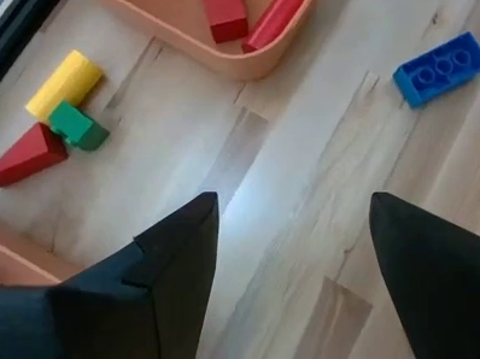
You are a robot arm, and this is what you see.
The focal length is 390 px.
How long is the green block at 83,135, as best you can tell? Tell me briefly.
The physical length of the green block at 83,135 comes to roughly 1.6 inches.

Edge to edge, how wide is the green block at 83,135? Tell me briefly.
From the image, the width of the green block at 83,135 is estimated at 1.0 inches.

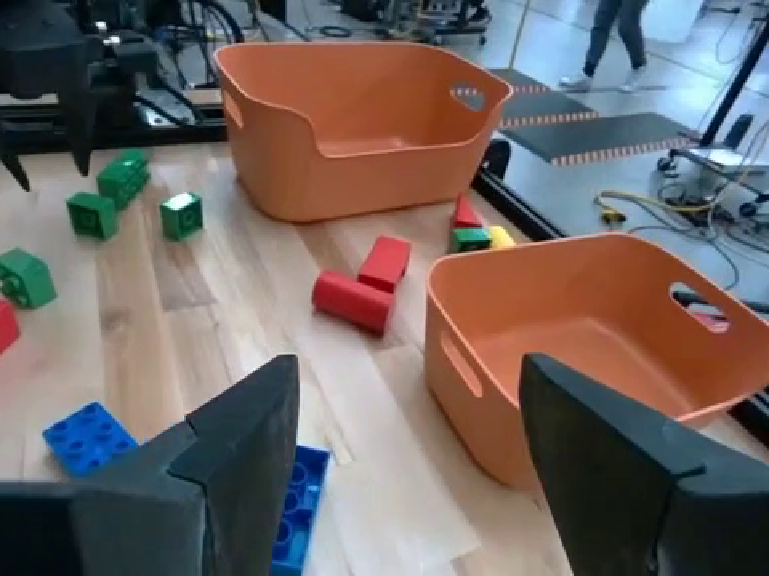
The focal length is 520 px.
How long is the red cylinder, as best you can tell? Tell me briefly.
The physical length of the red cylinder comes to roughly 2.4 inches.

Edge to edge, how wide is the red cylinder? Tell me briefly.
From the image, the width of the red cylinder is estimated at 1.2 inches.

